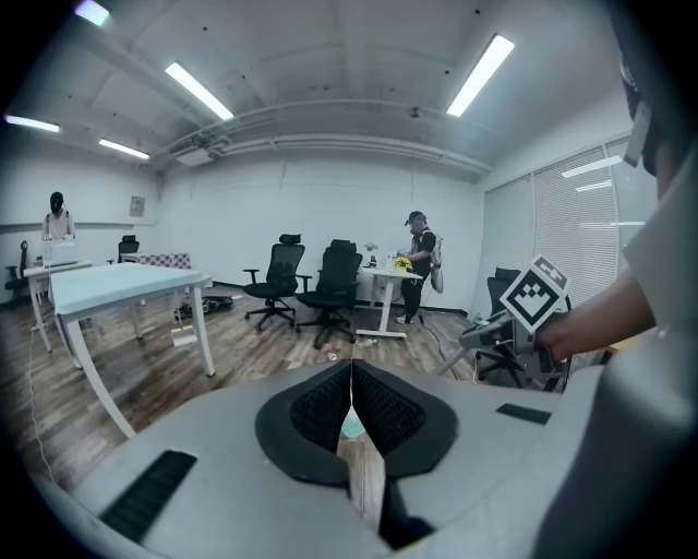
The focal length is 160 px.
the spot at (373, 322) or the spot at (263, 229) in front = the spot at (373, 322)
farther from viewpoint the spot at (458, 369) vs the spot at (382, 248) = the spot at (382, 248)
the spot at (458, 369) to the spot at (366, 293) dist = 1.9 meters
